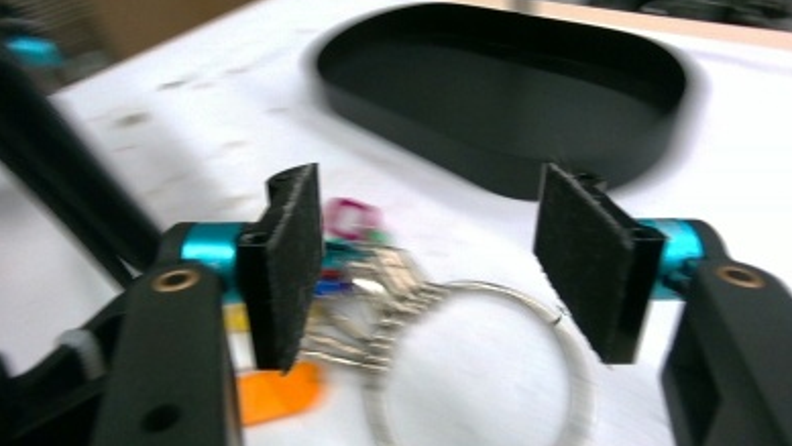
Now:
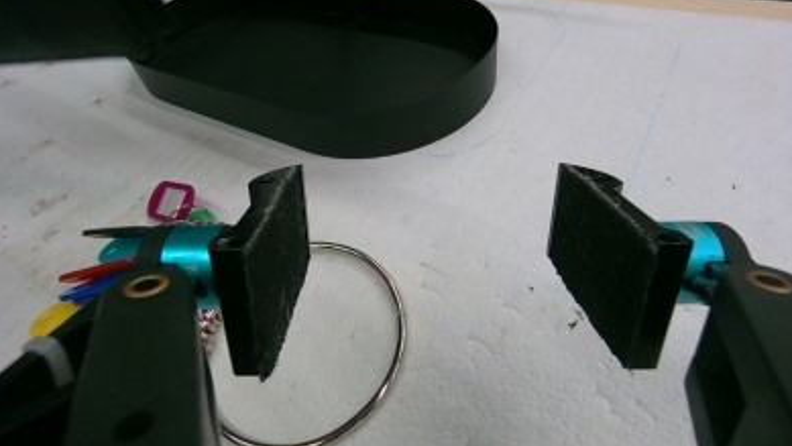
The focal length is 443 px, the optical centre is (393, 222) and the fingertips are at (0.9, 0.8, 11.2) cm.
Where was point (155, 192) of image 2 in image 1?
[332, 207]
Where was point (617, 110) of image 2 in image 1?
out of view
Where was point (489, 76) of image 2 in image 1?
[673, 126]
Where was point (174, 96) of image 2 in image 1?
[348, 112]
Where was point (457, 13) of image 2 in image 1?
[643, 60]
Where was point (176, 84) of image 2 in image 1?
[349, 100]
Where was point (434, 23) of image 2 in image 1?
[612, 66]
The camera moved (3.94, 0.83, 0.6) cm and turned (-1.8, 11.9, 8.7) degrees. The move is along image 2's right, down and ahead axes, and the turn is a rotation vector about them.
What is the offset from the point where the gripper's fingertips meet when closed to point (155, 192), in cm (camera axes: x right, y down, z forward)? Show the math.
Match in image 1: (332, 207)
Lens distortion: small
With the camera's turn undone = (332, 207) rotated by (1.8, -11.9, -8.7) degrees = (231, 209)
Disparity in x = 231 − 155 = 76 px
Pixels from centre = 231 − 393 = -162 px
Depth = (focal length × move right − pixels from centre × move ahead) / disparity = (443 × 3.94 − (-162) × 0.6) / 76 = (1745.42 − (-97.2)) / 76 = 1842.62 / 76 = 24.2 cm
Right of the camera = (x − centre x) × depth / focal length = (155 − 393) × 24.2 / 443 = -13.0 cm
Down from the camera = (y − centre y) × depth / focal length = (192 − 222) × 24.2 / 443 = -1.6 cm
From the fingertips = (right, down, depth) − fingertips = (-13.0, -1.6, 24.2) − (0.9, 0.8, 11.2) = (-13.9, -2.4, 13.0) cm
If I closed now, would that point be between the fingertips? no
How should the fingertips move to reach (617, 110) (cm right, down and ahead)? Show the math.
Match in image 1: out of view, so can't triangulate
Depth ≈ 23.9 cm
Right of the camera = (x − centre x) × depth / focal length = (617 − 393) × 23.9 / 443 = 12.1 cm
Down from the camera = (y − centre y) × depth / focal length = (110 − 222) × 23.9 / 443 = -6.0 cm
From the fingertips = (right, down, depth) − fingertips = (12.1, -6.0, 23.9) − (0.9, 0.8, 11.2) = (11.2, -6.8, 12.7) cm
If I closed now, would that point be between the fingertips? no
